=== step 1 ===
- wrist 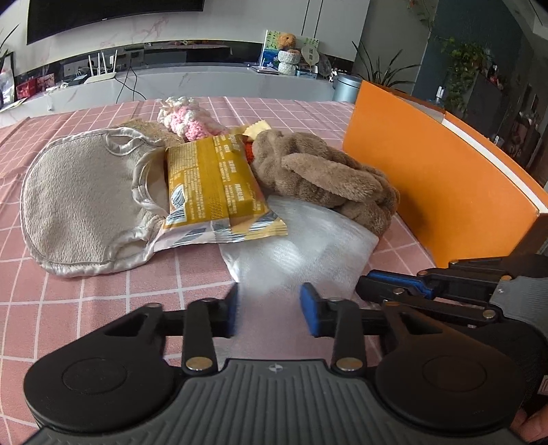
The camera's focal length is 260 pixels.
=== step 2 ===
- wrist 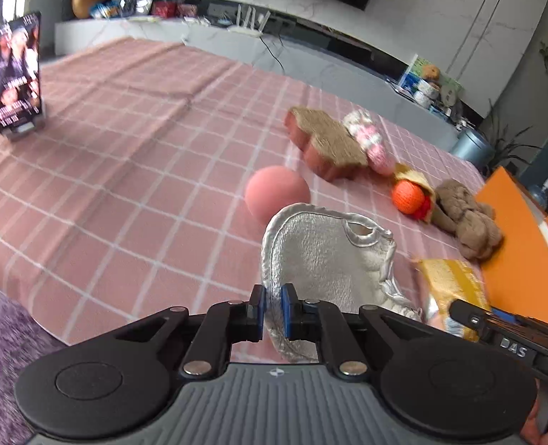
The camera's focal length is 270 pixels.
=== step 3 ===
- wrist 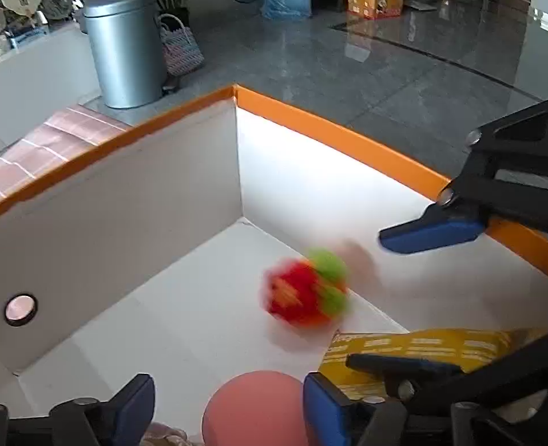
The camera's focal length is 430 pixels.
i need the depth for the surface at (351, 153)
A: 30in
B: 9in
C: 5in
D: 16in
B
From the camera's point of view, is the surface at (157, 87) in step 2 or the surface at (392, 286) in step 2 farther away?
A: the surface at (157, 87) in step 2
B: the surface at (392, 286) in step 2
A
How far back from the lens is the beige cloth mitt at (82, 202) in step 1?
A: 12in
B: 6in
B
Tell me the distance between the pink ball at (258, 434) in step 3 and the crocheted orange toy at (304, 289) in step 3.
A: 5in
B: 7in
A
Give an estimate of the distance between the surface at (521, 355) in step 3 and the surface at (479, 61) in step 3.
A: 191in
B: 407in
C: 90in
C
